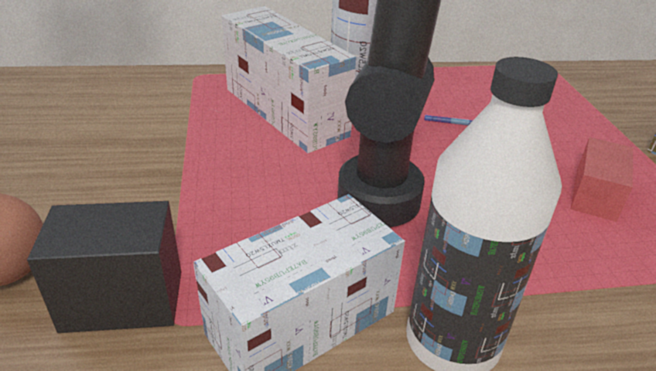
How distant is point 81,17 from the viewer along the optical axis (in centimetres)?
96.3

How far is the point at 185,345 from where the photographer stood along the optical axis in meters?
0.384

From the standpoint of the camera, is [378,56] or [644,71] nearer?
[378,56]

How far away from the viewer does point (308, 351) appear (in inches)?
14.45

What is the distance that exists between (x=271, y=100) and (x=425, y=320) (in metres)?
0.328

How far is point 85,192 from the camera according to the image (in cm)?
51.6

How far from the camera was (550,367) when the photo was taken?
38.0 centimetres

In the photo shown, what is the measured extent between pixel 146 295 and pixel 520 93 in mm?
269

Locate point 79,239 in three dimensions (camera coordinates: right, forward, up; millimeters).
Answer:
(-162, 358, -35)

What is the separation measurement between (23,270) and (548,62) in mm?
704

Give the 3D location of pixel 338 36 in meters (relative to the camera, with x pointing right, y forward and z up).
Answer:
(0.011, 0.582, 0.157)

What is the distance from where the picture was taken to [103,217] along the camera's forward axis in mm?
376

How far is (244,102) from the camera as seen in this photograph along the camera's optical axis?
2.165ft

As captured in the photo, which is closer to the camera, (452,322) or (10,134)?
(452,322)

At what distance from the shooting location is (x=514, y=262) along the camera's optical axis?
1.005ft

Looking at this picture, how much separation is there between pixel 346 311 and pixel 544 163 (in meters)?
0.163

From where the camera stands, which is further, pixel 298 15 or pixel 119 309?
pixel 298 15
